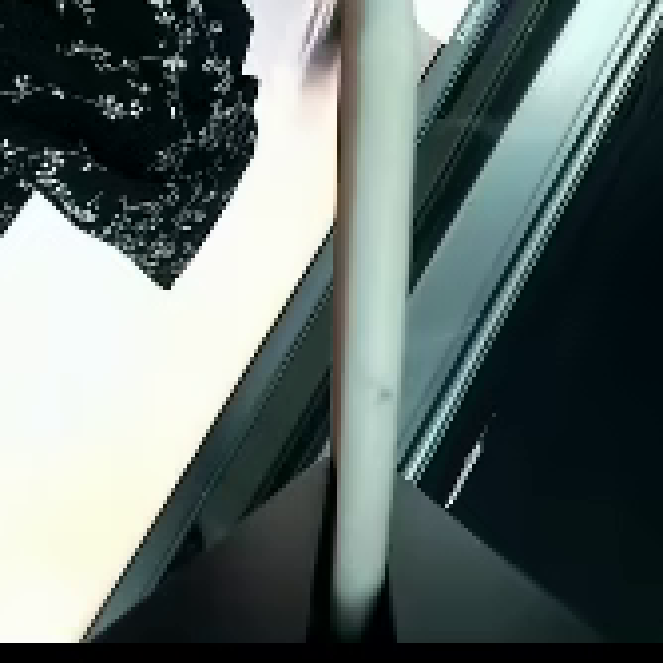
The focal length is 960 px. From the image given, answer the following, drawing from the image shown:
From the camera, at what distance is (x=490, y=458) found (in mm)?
366

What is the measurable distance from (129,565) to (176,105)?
16.8cm

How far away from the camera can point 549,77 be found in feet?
1.362

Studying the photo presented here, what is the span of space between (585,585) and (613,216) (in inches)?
5.95

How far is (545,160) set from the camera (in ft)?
1.336

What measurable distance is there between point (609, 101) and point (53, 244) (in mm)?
243

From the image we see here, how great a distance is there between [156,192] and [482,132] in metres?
0.142

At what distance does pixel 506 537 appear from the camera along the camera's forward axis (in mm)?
362

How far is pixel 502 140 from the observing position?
405 millimetres

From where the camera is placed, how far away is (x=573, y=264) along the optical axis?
1.289 ft

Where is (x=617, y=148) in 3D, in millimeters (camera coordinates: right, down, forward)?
(121, -78, 404)

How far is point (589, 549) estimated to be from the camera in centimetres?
36.9

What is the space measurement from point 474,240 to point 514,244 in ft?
0.059

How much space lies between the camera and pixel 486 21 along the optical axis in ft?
1.356

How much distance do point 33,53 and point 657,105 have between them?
25.6cm

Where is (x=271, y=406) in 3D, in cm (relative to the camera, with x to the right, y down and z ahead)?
(-2.3, 2.9, 36.8)

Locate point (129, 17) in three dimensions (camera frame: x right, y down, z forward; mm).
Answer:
(-70, -108, 328)

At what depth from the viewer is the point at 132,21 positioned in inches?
12.96
